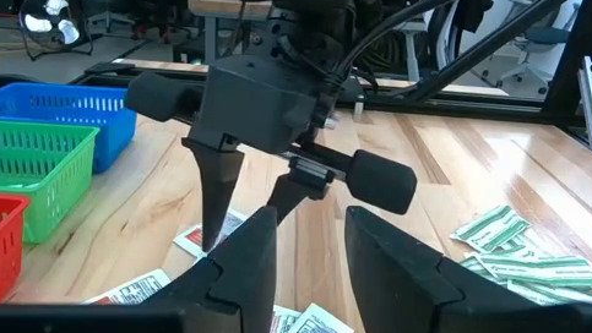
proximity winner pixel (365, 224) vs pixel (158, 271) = Pixel (365, 224)
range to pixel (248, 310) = 6.2 cm
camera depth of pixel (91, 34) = 367.2 cm
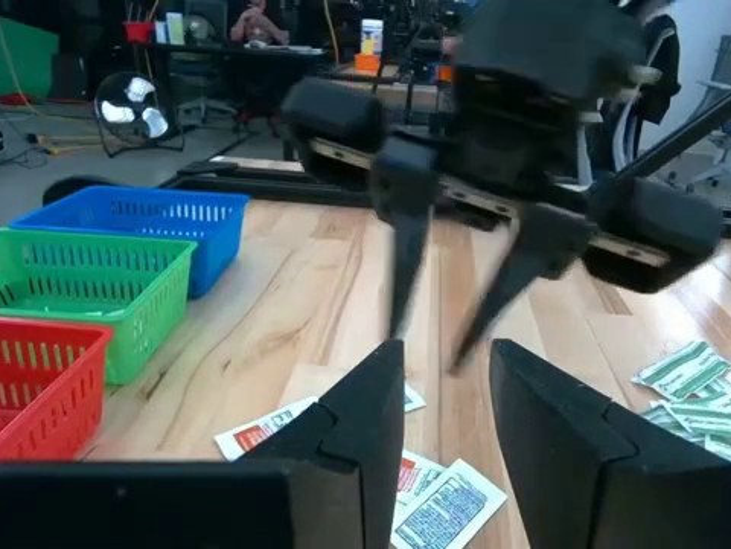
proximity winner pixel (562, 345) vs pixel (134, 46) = Pixel (562, 345)
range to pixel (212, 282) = 42.2 cm
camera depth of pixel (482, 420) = 28.9 cm
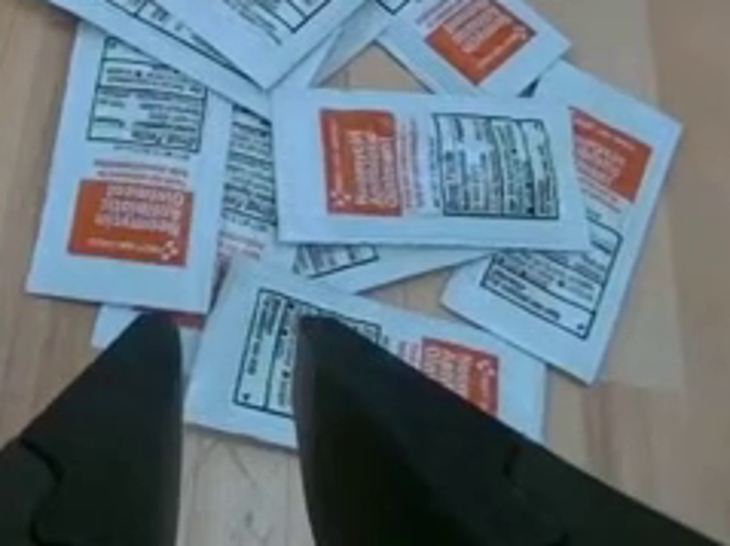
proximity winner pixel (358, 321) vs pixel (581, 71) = Pixel (358, 321)
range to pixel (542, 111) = 21.3 cm
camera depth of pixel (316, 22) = 20.3 cm
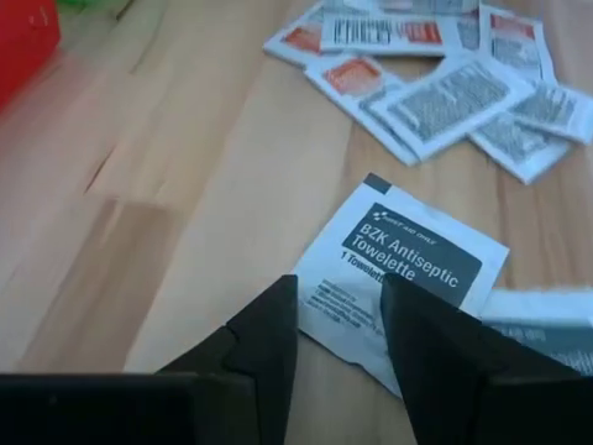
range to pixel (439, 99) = 12.7 cm
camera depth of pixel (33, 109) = 12.6 cm
